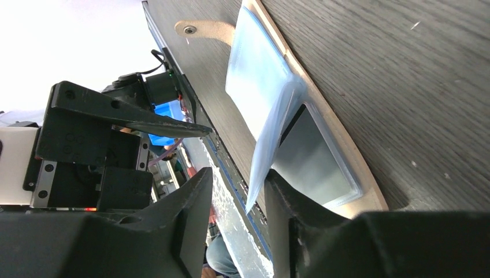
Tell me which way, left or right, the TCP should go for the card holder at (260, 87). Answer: Right.
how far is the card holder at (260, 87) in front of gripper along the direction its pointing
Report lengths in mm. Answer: 66mm.
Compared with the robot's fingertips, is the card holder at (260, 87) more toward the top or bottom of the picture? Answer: Top.
